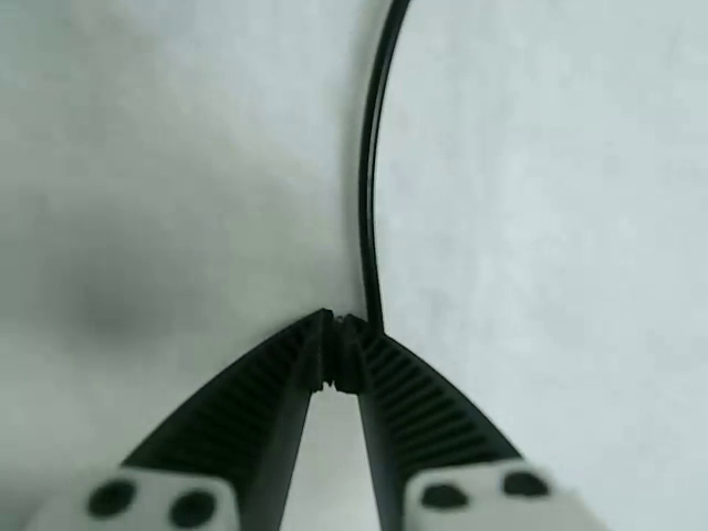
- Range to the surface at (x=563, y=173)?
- 4.7 in, roughly.
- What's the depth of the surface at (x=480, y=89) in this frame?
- Approximately 4.4 in.
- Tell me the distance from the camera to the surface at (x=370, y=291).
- I'd say 5.0 in.
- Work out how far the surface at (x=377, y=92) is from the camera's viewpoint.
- About 4.3 in.
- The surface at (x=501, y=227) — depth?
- About 4.9 in from the camera.
